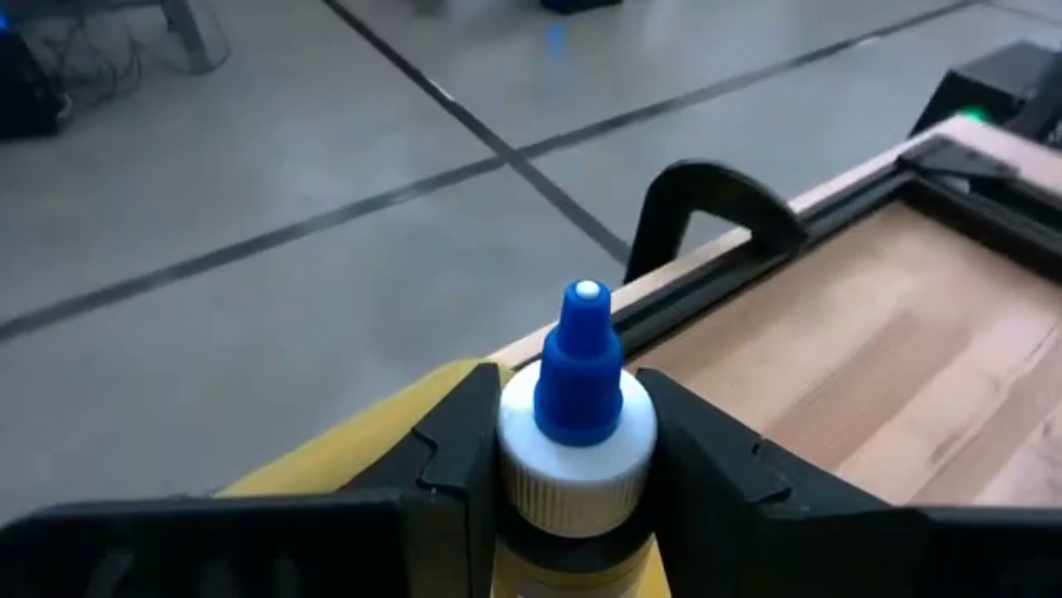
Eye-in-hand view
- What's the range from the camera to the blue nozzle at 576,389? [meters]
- 0.080 meters
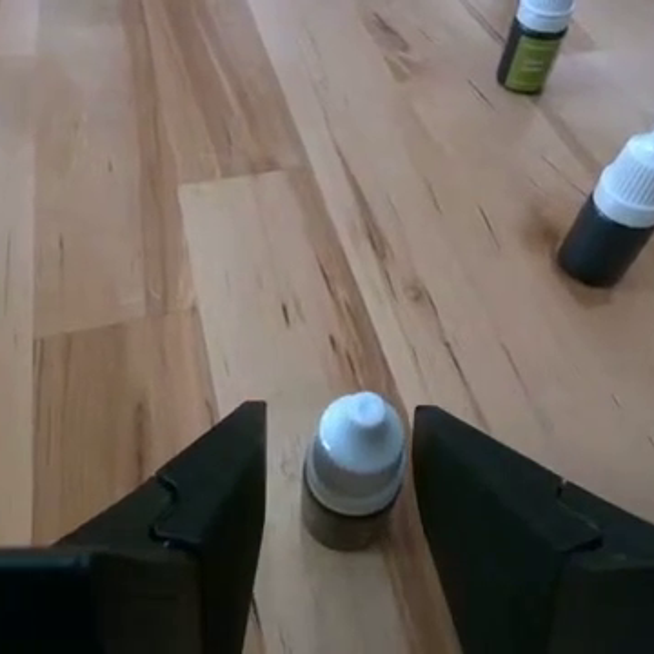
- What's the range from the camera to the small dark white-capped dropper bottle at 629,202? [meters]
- 0.142 meters
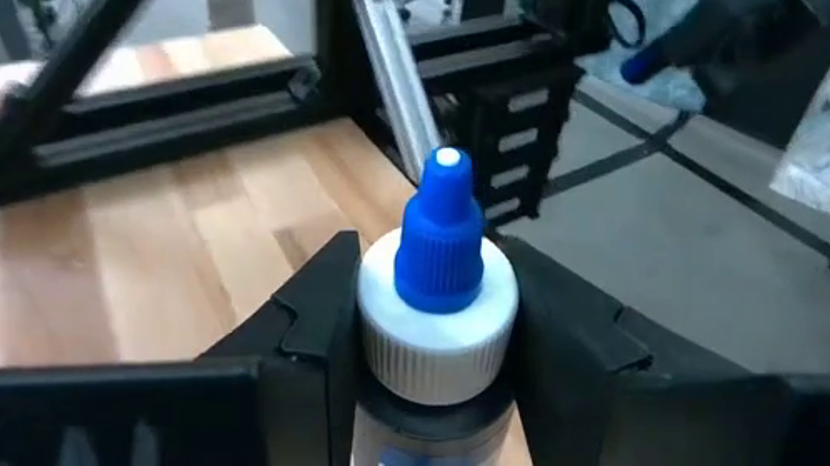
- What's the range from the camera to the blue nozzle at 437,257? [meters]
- 0.082 meters
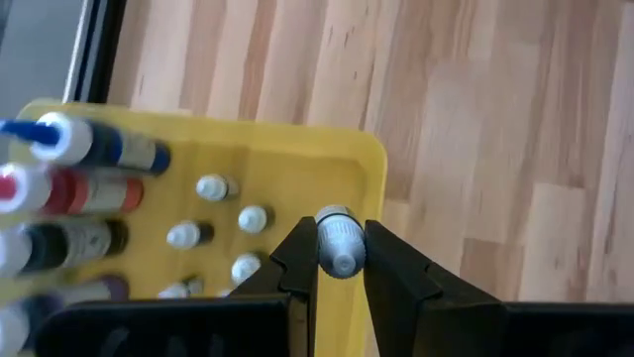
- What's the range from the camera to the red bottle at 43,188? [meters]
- 0.188 meters
